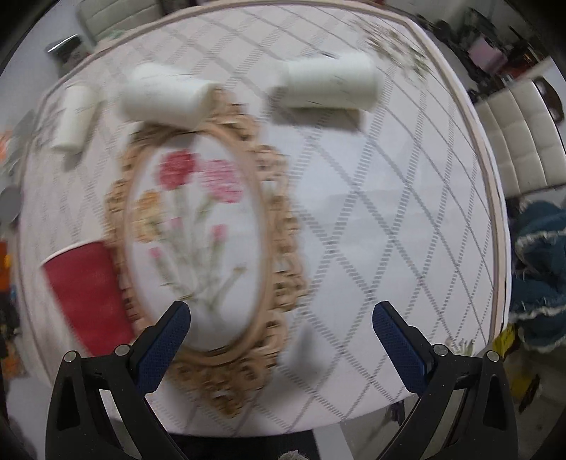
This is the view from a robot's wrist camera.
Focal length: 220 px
the flower medallion at (198, 226) depth estimate: 19.7 cm.
camera range to the spot at pixel (358, 142): 20.9 cm.
d_depth(the spot at pixel (326, 145), the spot at pixel (198, 85)): 6.0 cm.
the spot at pixel (264, 85) depth value: 20.5 cm.
real distance the flower medallion at (198, 226) to the spot at pixel (326, 145): 15.2 cm.
the spot at pixel (241, 143) z-depth: 20.1 cm.
